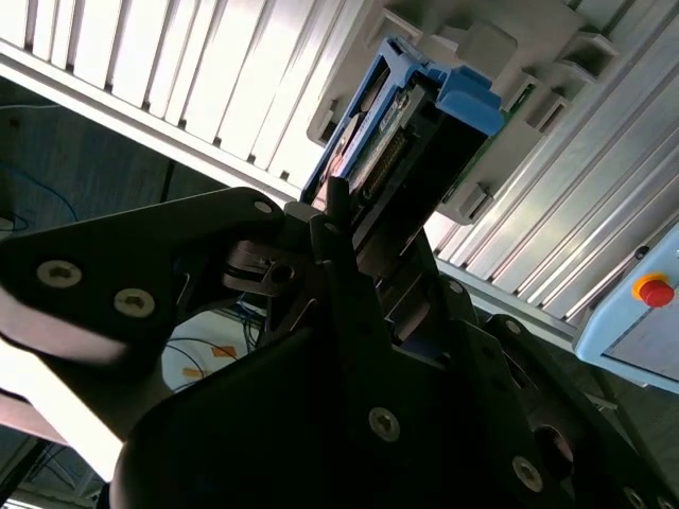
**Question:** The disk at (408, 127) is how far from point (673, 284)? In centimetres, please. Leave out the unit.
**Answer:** 47.5

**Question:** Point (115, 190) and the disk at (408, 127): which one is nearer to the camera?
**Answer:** disk at (408, 127)

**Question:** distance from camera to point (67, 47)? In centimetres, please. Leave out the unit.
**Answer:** 40.6

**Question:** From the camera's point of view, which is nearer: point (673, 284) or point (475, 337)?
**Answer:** point (475, 337)

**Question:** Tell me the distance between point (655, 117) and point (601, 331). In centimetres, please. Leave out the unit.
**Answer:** 24.1

